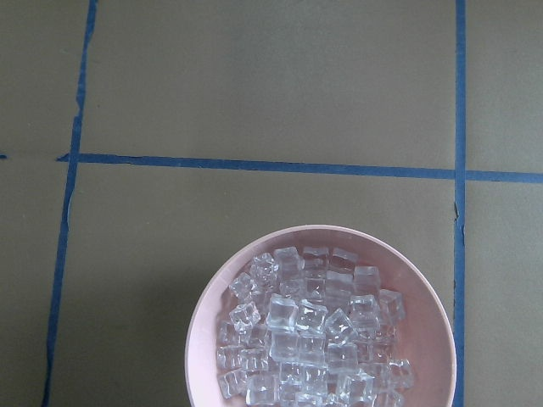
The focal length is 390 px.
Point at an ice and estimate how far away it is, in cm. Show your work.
Pixel: (243, 315)
Opposite edges: (233, 322), (257, 310)
Span in pixels = sqrt((257 - 233)^2 + (322 - 310)^2) = 27 px
Real span ≈ 2.4 cm
Depth = focal length * real span / span in pixels = 390 * 2.4 / 27 = 34.7 cm
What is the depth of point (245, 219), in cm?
40.5
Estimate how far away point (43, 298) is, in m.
0.405
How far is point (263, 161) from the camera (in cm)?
41.1
